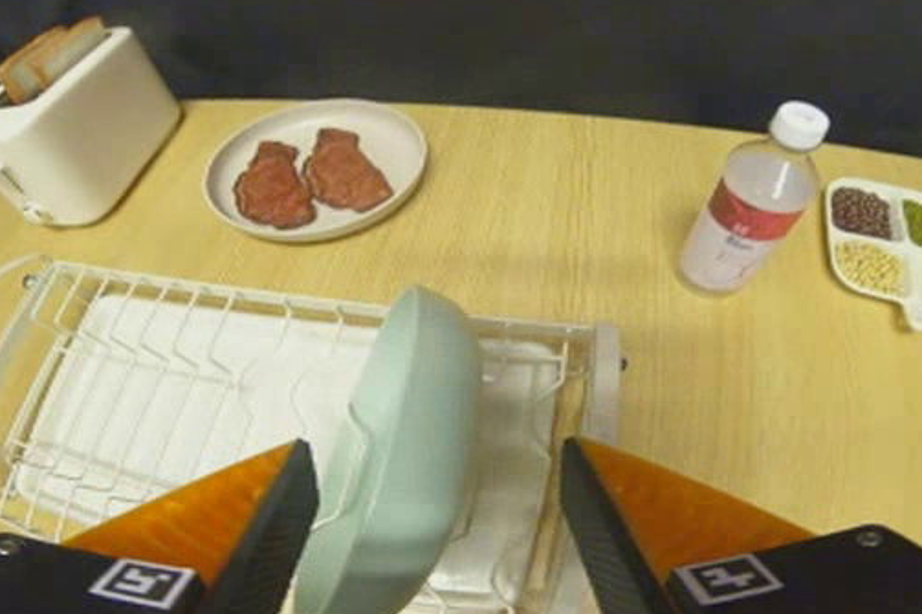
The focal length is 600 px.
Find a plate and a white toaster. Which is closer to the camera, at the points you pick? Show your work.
Plate: at (384, 131), depth ≈ 52.0 cm
White toaster: at (59, 145), depth ≈ 43.9 cm
Depths: 43.9 < 52.0
Answer: white toaster
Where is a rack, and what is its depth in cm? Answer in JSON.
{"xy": [156, 374], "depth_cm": 39.5}
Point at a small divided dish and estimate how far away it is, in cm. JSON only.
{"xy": [889, 268], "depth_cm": 36.9}
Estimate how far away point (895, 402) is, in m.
0.313
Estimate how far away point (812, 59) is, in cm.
41.3
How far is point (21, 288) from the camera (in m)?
0.473
